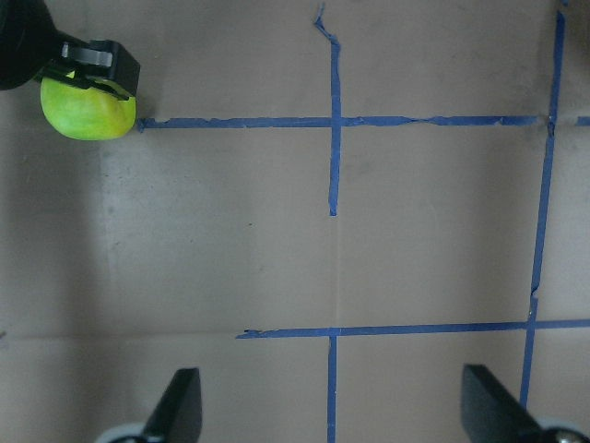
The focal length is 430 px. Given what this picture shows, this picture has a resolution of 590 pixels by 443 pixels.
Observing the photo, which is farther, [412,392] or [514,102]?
[412,392]

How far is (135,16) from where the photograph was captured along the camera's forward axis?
425mm

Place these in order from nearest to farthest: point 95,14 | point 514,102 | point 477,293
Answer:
1. point 95,14
2. point 514,102
3. point 477,293

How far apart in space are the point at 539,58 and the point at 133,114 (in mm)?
421

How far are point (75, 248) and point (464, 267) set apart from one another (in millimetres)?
436

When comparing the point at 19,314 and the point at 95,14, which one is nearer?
the point at 95,14

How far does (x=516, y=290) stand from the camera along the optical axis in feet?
1.63

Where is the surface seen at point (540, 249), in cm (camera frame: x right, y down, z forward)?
(27.7, 3.6, 49.0)

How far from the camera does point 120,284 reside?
47.6 centimetres

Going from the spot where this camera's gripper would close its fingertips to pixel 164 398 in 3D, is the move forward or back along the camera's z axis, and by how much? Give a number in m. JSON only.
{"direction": "back", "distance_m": 0.036}

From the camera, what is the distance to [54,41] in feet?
0.93

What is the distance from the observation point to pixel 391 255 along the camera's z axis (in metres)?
0.48

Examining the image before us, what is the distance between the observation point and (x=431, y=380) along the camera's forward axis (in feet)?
1.69

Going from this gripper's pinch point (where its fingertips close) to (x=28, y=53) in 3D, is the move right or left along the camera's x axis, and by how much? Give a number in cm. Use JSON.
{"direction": "left", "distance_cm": 18.0}

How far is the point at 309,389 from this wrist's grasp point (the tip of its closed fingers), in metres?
0.38

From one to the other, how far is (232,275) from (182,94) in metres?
0.20

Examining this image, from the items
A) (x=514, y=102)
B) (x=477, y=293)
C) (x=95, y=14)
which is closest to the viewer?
(x=95, y=14)

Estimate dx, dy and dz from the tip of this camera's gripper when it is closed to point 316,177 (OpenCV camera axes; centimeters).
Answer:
(0.7, -10.4, 30.3)

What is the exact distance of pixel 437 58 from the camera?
0.45 metres

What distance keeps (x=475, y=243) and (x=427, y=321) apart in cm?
10.7

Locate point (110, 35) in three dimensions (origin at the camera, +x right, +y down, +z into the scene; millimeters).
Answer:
(-192, -184, 427)

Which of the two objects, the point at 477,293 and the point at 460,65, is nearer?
the point at 460,65

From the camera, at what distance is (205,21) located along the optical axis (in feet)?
1.41

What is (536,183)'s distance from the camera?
1.558ft

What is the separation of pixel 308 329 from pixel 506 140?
12.03 inches

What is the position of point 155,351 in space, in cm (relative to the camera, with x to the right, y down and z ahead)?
(-16.8, 15.3, 49.3)

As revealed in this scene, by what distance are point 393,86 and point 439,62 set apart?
0.176ft
